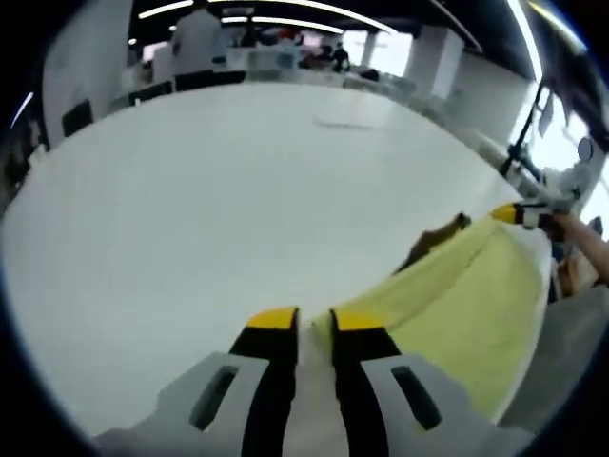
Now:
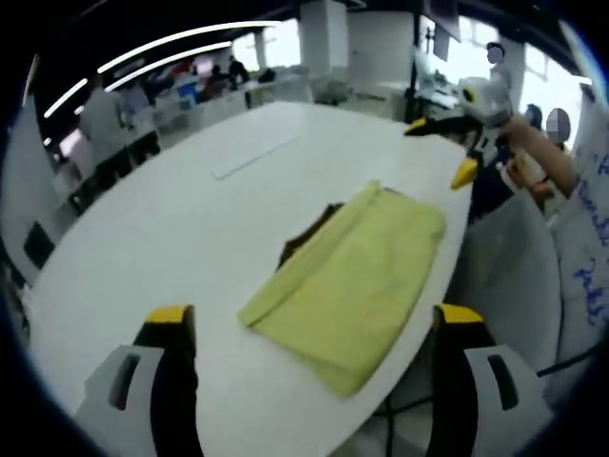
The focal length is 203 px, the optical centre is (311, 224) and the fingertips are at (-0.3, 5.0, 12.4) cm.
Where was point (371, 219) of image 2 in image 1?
[496, 251]
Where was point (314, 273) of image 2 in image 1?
[439, 296]
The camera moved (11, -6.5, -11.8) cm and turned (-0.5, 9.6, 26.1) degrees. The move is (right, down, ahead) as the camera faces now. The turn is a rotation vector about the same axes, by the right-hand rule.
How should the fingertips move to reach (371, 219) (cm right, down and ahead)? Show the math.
Same point in image 1: (496, 251)
Lens distortion: too large to triangulate
Estimated depth ≈ 35.6 cm
Right of the camera ≈ 10.8 cm
Down from the camera ≈ -0.9 cm
Offset = (right, down, depth) - fingertips = (10.8, -0.9, 35.6) - (-0.3, 5.0, 12.4) = (11.1, -5.9, 23.2) cm
If I closed now, would that point be between the fingertips? no
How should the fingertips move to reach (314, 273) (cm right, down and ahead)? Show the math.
Same point in image 1: (439, 296)
Lens distortion: too large to triangulate
Estimated depth ≈ 28.8 cm
Right of the camera ≈ 0.4 cm
Down from the camera ≈ 7.2 cm
Offset = (right, down, depth) - fingertips = (0.4, 7.2, 28.8) - (-0.3, 5.0, 12.4) = (0.7, 2.2, 16.4) cm
If I closed now, would that point be between the fingertips? no
